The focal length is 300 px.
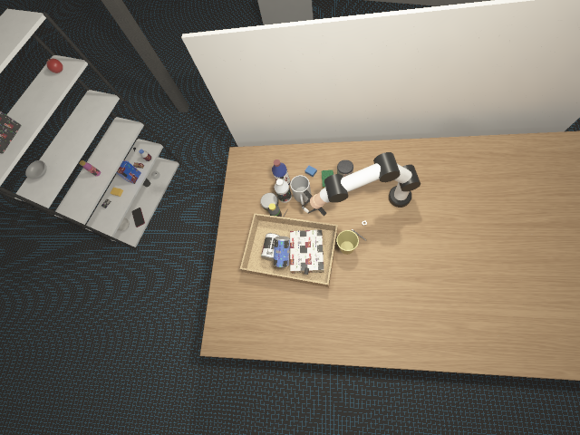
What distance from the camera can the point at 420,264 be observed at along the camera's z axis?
1264 millimetres

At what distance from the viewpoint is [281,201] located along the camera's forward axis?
1.459m

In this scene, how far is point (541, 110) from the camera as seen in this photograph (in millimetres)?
1412

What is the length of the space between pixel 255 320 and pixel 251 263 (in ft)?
0.809

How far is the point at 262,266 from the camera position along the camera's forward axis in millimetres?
1357

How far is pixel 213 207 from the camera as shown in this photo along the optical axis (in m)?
2.277

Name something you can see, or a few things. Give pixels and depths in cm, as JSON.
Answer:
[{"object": "can", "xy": [268, 246], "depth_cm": 130.8}, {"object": "mug", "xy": [300, 186], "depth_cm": 146.7}, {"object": "bottle", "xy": [280, 171], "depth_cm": 136.1}]

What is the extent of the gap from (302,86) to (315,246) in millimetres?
710

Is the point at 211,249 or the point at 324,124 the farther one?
the point at 211,249

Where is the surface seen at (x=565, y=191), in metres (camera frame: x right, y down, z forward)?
(1.171, -0.110, 1.288)

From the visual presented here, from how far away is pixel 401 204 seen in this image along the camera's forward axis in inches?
52.67

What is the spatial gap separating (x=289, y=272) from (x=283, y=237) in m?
0.171

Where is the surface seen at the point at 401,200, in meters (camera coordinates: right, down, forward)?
(0.496, -0.074, 1.342)

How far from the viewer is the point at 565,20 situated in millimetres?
1022

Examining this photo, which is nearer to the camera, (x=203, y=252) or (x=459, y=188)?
(x=459, y=188)

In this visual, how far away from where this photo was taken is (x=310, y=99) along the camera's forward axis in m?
1.418

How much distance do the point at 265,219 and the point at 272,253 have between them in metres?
0.188

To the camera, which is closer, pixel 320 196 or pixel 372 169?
pixel 372 169
